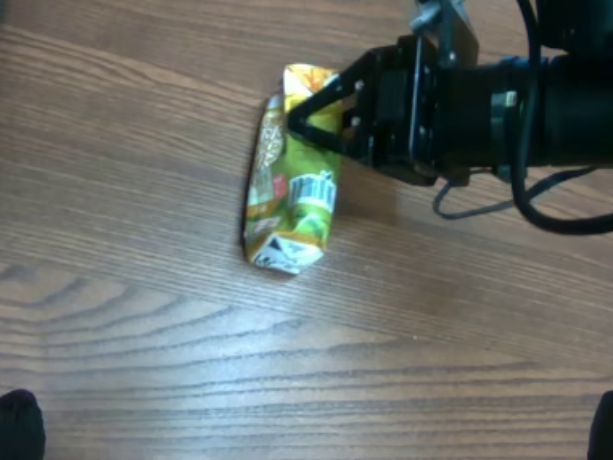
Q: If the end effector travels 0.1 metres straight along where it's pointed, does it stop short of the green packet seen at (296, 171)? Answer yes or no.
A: Yes.
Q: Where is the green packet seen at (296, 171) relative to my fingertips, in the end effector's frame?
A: Left 0.006 metres, down 0.034 metres and forward 0.236 metres.
